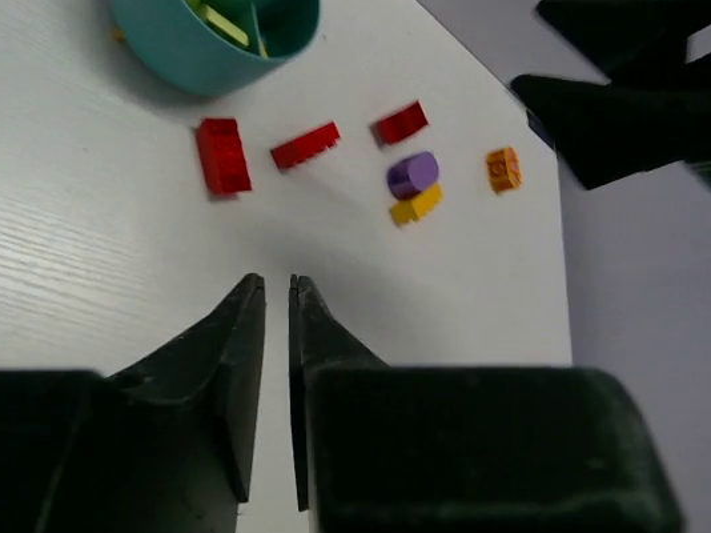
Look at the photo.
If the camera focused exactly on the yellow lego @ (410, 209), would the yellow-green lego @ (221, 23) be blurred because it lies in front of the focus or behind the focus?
in front of the focus

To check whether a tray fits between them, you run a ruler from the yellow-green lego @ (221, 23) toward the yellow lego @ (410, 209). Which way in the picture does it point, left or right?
right

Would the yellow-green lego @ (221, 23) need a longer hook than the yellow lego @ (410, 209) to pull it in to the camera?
no

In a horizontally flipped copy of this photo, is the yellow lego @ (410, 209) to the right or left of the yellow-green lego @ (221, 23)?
left

